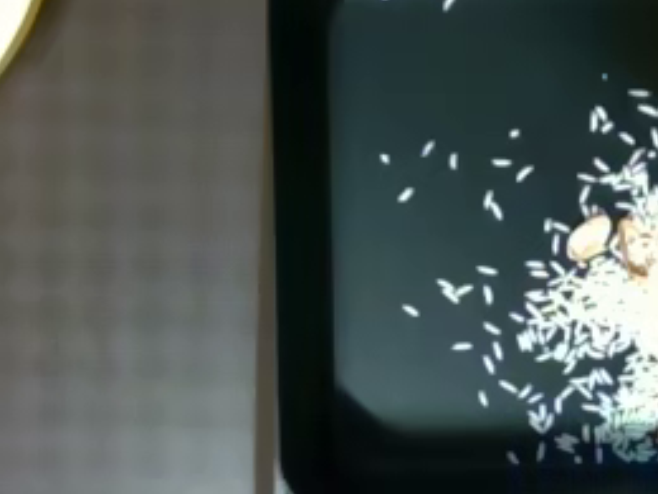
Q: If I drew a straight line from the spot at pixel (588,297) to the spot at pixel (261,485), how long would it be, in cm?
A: Around 13.3 centimetres.
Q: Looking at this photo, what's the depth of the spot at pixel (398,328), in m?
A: Around 0.288 metres.
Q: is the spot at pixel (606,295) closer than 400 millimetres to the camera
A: Yes.
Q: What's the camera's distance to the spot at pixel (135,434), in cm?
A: Around 30.8 centimetres.
